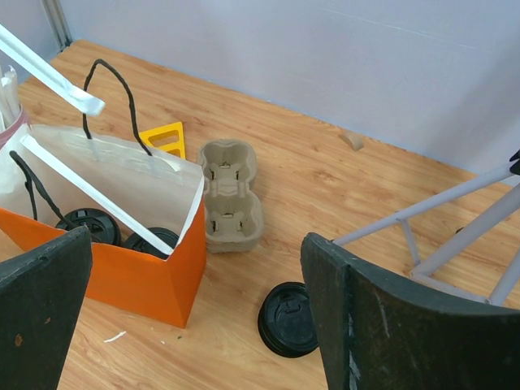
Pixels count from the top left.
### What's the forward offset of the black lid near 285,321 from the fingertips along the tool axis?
roughly 8.7 cm

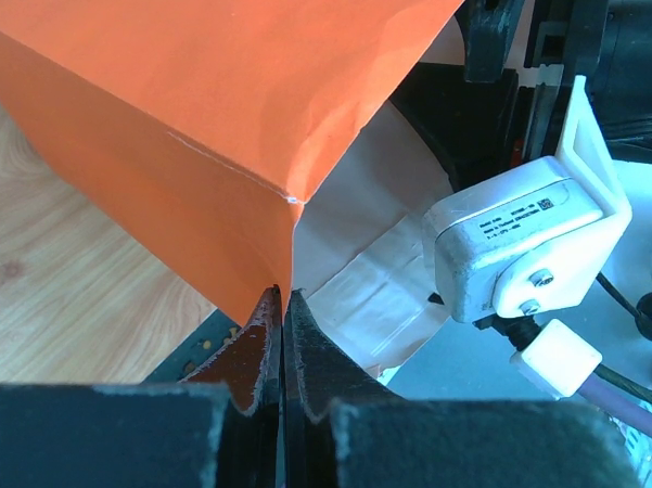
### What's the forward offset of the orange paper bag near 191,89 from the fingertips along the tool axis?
roughly 2.6 cm

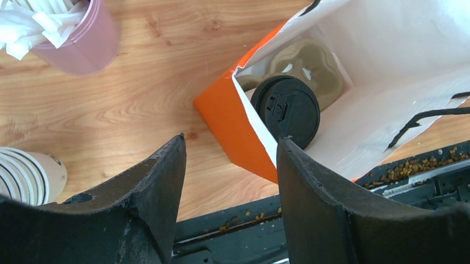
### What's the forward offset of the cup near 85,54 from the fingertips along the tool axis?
roughly 17.2 cm

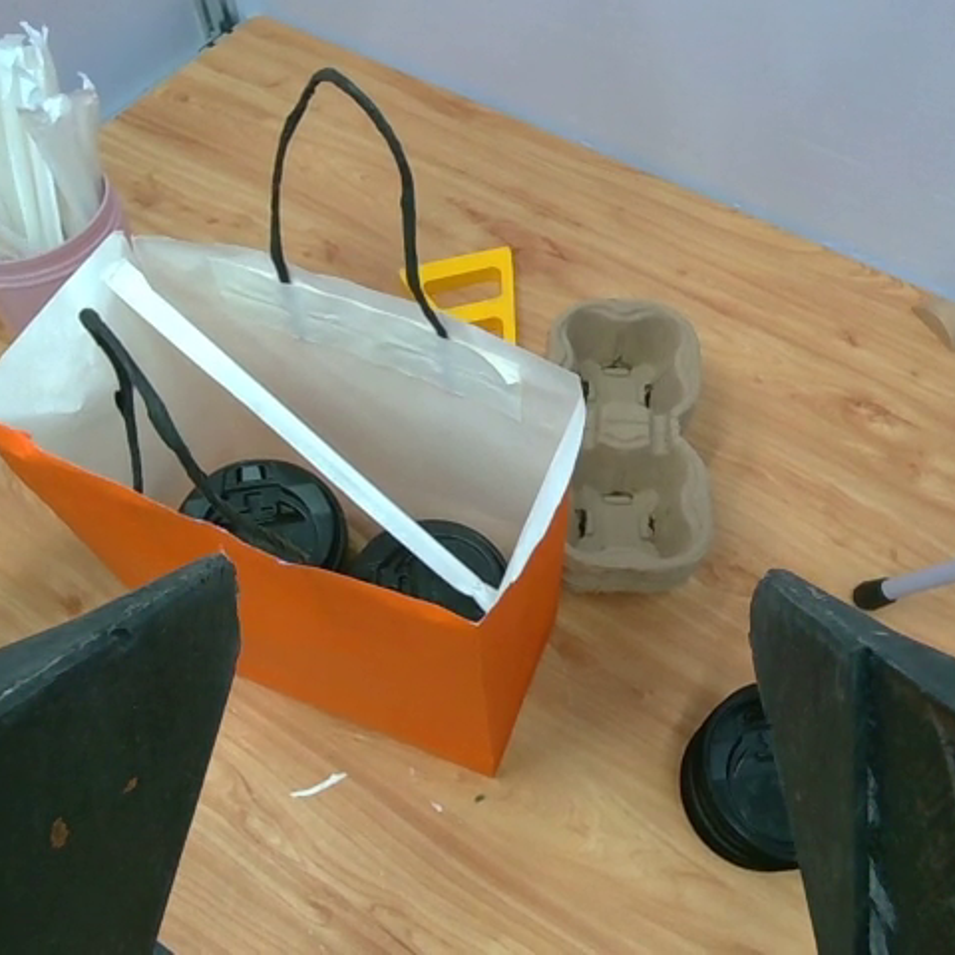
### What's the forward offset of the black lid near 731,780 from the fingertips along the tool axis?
roughly 8.3 cm

